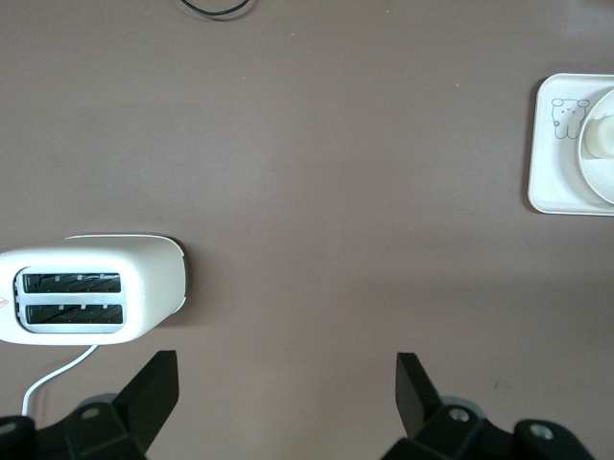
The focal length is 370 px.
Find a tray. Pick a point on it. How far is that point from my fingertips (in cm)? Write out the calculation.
Where the fingertips would meet: pixel (286, 374), depth ≈ 16.4 cm
Tray: pixel (547, 164), depth ≈ 60.0 cm
Ahead = object depth - fingertip depth = 60.0 - 16.4 = 43.6 cm
Right of the fingertips ≈ 39.7 cm
Down from the fingertips ≈ -17.6 cm
Total distance = √(ahead² + right² + down²) = √(43.6² + 39.7² + (-17.6)²) = 61.5 cm
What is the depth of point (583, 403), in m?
0.64
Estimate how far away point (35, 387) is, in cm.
63.6
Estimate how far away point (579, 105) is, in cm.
59.2
